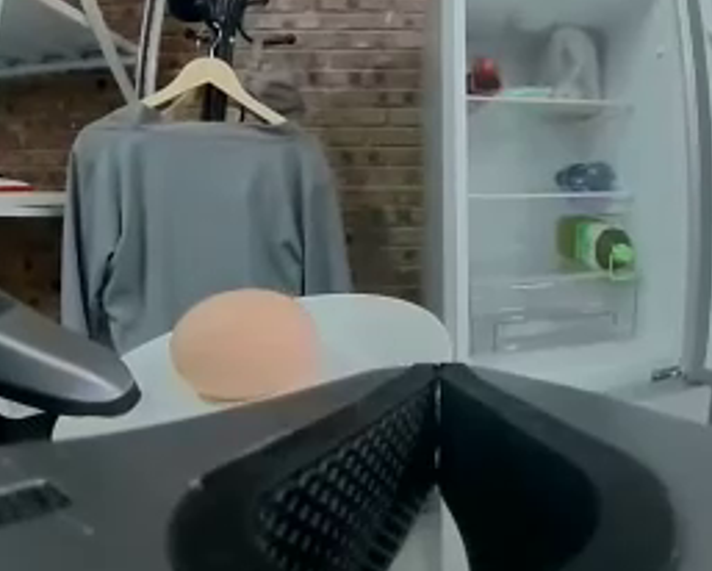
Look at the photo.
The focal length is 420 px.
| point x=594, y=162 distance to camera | 92.4 centimeters |
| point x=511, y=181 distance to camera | 105.4 centimeters |
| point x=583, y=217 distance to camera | 89.6 centimeters |
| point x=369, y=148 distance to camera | 119.9 centimeters |
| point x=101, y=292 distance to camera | 72.2 centimeters |
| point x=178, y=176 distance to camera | 71.5 centimeters |
